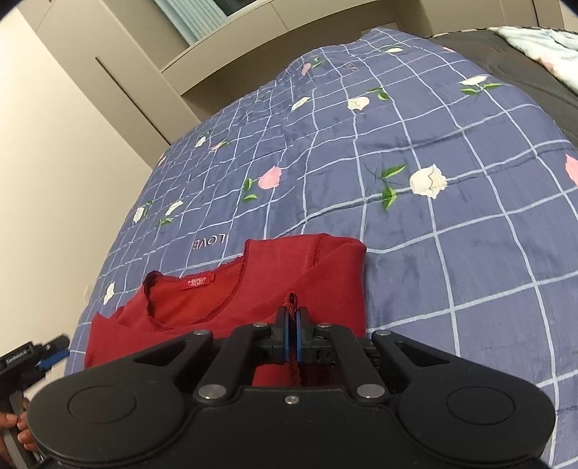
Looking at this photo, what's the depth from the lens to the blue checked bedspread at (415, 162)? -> approx. 10.4 inches
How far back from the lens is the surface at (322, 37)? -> approx. 49.9 inches
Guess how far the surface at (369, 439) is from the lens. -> approx. 1.6 inches
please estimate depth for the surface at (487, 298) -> approx. 5.9 inches
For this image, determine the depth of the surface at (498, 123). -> approx. 8.6 inches
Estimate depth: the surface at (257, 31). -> approx. 38.3 inches
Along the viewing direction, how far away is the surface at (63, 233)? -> approx. 40.3 inches
